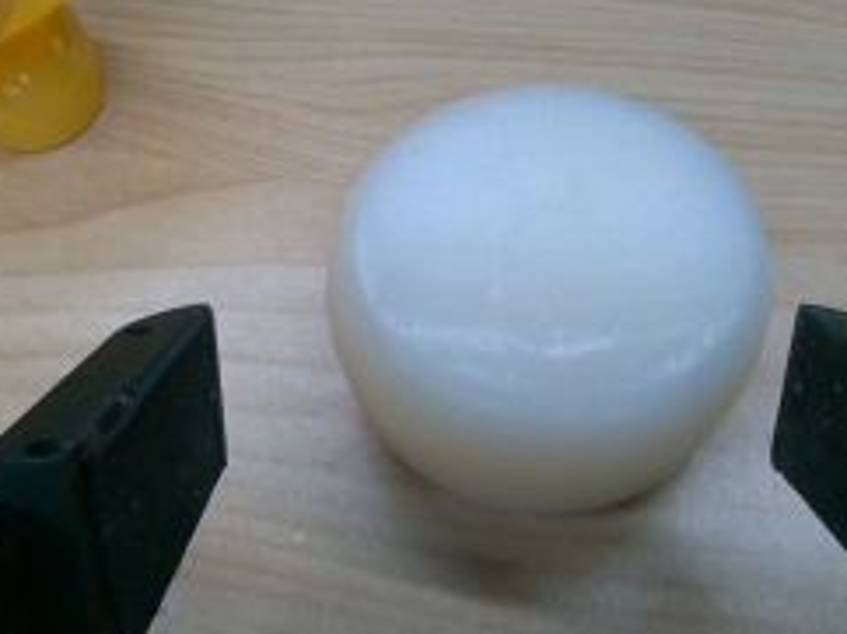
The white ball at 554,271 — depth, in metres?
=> Roughly 0.105 metres.
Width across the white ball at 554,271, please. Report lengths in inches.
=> Close to 2.4 inches.
